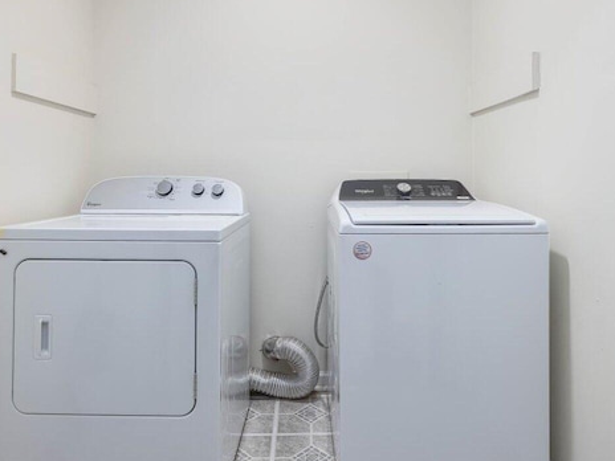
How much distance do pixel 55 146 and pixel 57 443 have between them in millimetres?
1051

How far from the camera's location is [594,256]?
48.9 inches

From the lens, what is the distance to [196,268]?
127 centimetres

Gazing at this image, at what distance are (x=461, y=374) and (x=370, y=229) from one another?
1.59 feet

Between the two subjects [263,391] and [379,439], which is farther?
[263,391]

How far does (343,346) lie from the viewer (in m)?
1.34

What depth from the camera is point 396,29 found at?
81.4 inches

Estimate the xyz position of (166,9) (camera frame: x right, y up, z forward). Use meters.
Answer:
(-0.65, 1.02, 2.03)

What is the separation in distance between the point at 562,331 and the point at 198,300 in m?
1.07

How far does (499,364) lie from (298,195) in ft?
3.64

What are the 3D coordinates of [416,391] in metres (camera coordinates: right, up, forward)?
(0.31, -0.45, 1.34)

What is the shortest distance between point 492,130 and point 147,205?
145 cm

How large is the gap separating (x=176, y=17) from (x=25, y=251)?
1.31 meters

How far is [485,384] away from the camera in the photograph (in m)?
1.34

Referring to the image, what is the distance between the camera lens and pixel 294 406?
2006mm

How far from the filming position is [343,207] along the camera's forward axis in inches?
62.4

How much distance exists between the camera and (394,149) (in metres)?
2.11

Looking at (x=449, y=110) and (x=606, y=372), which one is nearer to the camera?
(x=606, y=372)

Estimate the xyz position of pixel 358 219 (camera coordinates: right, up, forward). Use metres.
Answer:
(0.15, 0.03, 1.33)

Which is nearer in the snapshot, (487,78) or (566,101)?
(566,101)

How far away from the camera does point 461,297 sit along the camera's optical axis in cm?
133
